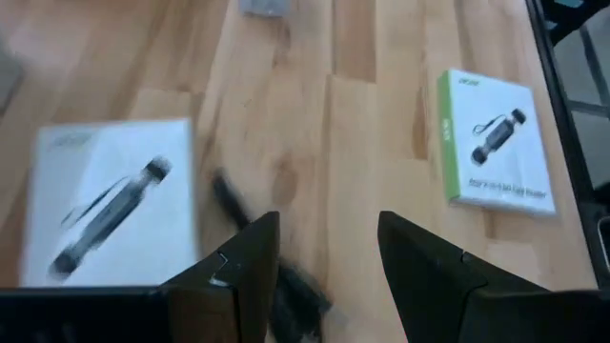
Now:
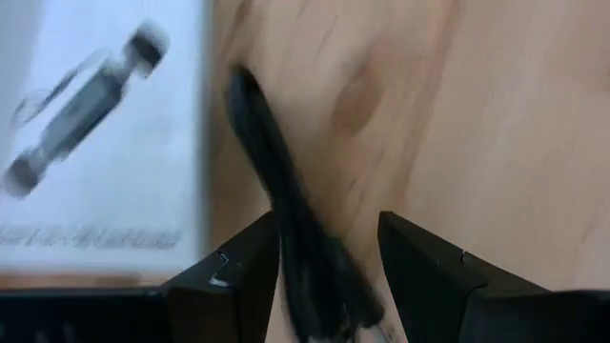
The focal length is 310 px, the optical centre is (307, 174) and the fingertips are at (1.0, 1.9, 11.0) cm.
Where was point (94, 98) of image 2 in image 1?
[121, 205]
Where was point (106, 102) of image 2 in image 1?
[129, 206]
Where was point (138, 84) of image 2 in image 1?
[151, 192]
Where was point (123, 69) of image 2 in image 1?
[141, 184]
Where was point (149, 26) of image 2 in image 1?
[158, 158]
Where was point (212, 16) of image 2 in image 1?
[193, 149]
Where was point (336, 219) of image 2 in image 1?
[287, 260]
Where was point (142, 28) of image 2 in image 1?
[154, 159]
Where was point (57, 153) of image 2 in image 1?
[92, 245]
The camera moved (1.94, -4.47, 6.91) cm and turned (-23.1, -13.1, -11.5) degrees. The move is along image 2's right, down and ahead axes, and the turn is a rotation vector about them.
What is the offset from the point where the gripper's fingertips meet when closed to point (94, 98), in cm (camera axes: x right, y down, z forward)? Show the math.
In image 1: (121, 205)
Lens distortion: small
Without the rotation = (121, 205) rotated by (23.1, 13.1, 11.5) degrees = (209, 50)
Shift in x = 209 - 94 = 115 px
Pixels from centre = 209 - 307 = -98 px
Depth = (focal length * move right - pixels from centre * move ahead) / shift = (310 * 1.94 - (-98) * 6.91) / 115 = (601.4 - (-677.18)) / 115 = 1278.58 / 115 = 11.1 cm
Right of the camera = (x - centre x) * depth / focal length = (94 - 307) * 11.1 / 310 = -7.6 cm
Down from the camera = (y - centre y) * depth / focal length = (98 - 174) * 11.1 / 310 = -2.7 cm
From the fingertips = (right, down, depth) - fingertips = (-7.6, -2.7, 11.1) - (1.0, 1.9, 11.0) = (-8.6, -4.6, 0.1) cm
Would the fingertips close on that exact spot? no
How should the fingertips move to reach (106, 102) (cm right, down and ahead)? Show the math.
In image 1: (129, 206)
Lens distortion: small
Without the rotation = (129, 206) rotated by (23.1, 13.1, 11.5) degrees = (216, 53)
Shift in x = 216 - 106 = 110 px
Pixels from centre = 216 - 307 = -91 px
Depth = (focal length * move right - pixels from centre * move ahead) / shift = (310 * 1.94 - (-91) * 6.91) / 110 = (601.4 - (-628.81)) / 110 = 1230.21 / 110 = 11.2 cm
Right of the camera = (x - centre x) * depth / focal length = (106 - 307) * 11.2 / 310 = -7.3 cm
Down from the camera = (y - centre y) * depth / focal length = (102 - 174) * 11.2 / 310 = -2.6 cm
From the fingertips = (right, down, depth) - fingertips = (-7.3, -2.6, 11.2) - (1.0, 1.9, 11.0) = (-8.3, -4.5, 0.2) cm
Would the fingertips close on that exact spot? no
